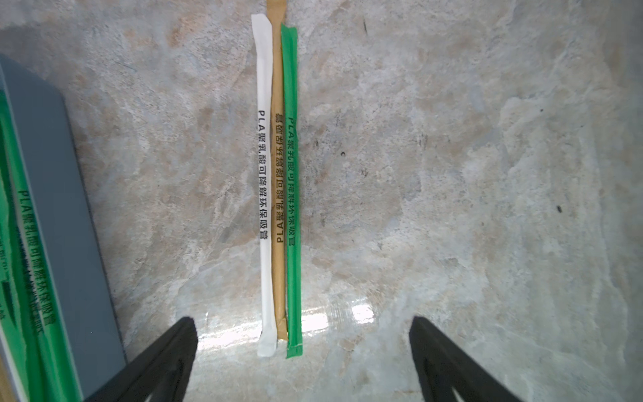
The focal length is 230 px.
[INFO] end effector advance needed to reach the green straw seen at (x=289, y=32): 14.7 centimetres
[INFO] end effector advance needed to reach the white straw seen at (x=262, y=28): 14.8 centimetres
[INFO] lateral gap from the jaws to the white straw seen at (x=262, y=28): left by 4.0 centimetres
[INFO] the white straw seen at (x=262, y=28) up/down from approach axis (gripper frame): up by 12.1 centimetres
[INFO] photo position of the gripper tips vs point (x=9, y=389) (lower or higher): higher
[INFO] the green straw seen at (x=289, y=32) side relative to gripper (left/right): left
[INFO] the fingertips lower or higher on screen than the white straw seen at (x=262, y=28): lower
